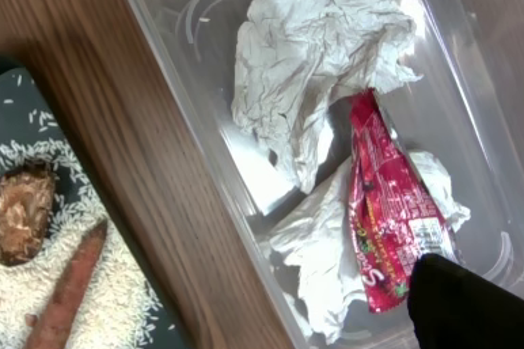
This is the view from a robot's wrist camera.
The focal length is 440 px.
viewer distance to the red wrapper at <399, 230>: 27 centimeters
hand lateral shift for the red wrapper at <399, 230>: 12 centimeters right
